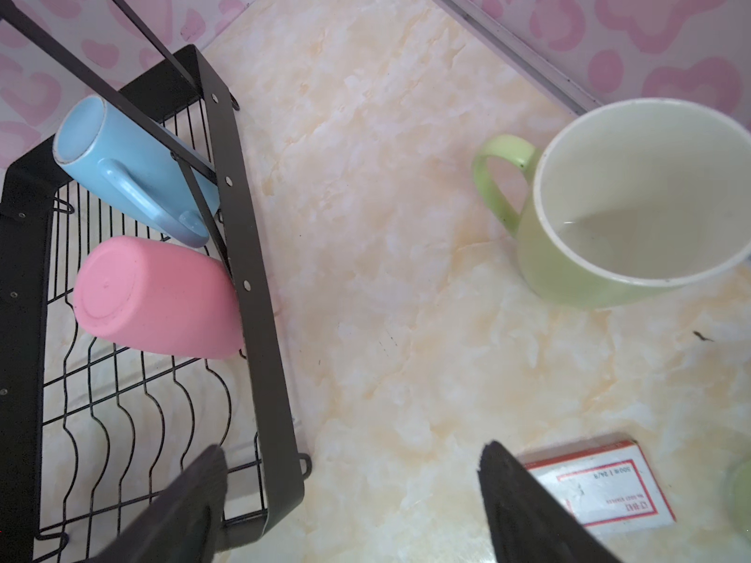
Toward the light blue mug at (x=134, y=165), the pale green mug at (x=585, y=277) must move in the image in this vertical direction: up.
If the light blue mug at (x=134, y=165) were picked up and set down at the pale green mug at (x=585, y=277), it would have traveled across the image to the right.
the depth move for the pale green mug at (x=585, y=277) to reach the light blue mug at (x=134, y=165), relative to the camera, is farther
